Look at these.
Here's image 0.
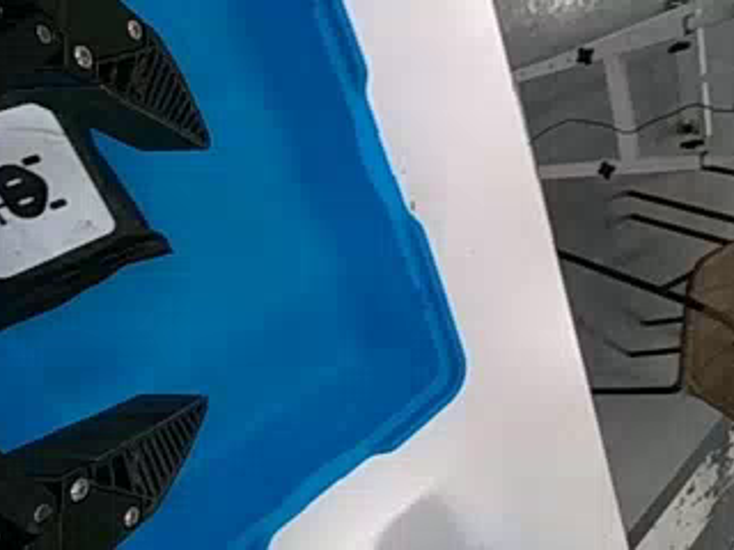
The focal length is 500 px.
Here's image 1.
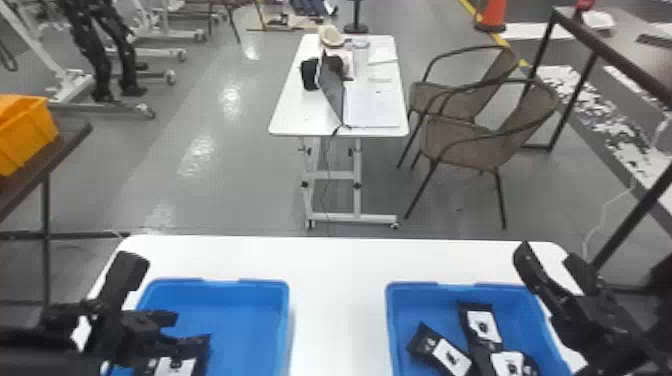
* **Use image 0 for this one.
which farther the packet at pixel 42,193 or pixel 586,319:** pixel 586,319
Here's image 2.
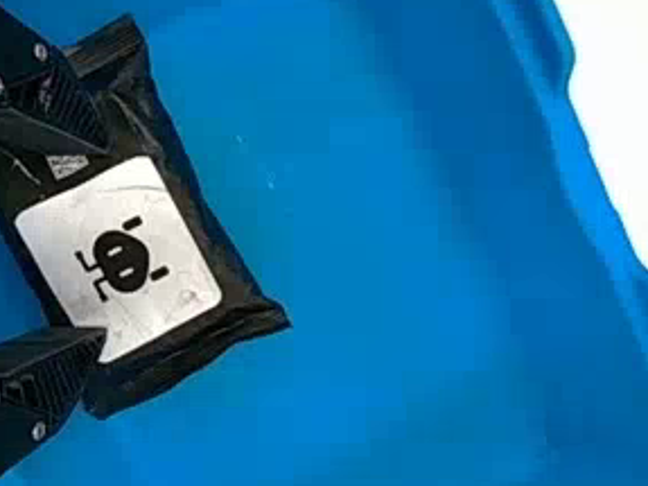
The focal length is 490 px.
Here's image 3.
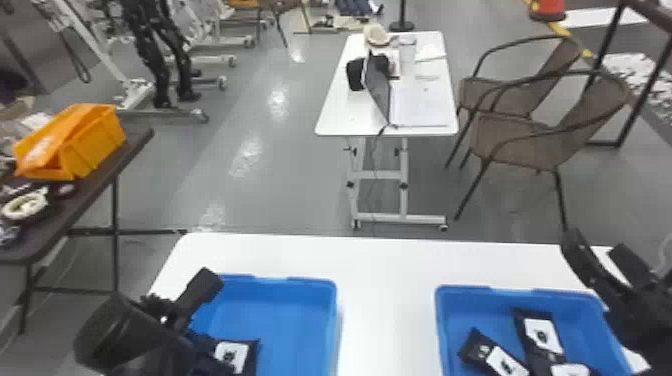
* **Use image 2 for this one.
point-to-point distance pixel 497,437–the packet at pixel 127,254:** 8.1 in
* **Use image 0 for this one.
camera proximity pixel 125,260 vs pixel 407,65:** pixel 125,260
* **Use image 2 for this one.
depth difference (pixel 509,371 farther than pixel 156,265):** 3.2 in
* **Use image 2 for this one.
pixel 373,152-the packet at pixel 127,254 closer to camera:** the packet at pixel 127,254
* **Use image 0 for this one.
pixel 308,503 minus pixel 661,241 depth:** -65.5 in
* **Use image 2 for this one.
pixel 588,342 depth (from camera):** 8.5 in
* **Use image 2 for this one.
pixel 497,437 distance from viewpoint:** 10.2 in
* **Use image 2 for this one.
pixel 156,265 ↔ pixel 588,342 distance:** 7.0 in
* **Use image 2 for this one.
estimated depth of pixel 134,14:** 7.5 in
